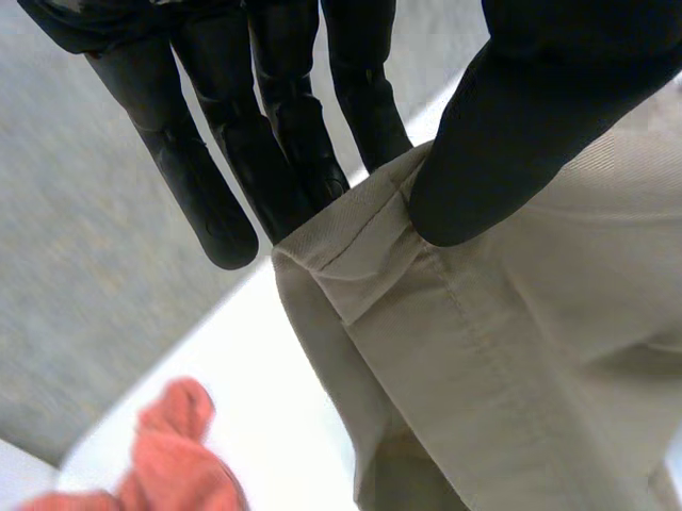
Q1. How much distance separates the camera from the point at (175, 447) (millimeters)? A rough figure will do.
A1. The camera is 394 mm from the point at (175, 447).

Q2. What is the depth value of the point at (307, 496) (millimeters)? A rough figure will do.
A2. That's 301 mm.

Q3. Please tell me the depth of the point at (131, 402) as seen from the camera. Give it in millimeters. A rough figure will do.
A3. The camera is 632 mm from the point at (131, 402).

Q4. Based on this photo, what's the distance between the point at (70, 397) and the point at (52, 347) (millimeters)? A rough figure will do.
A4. 85 mm

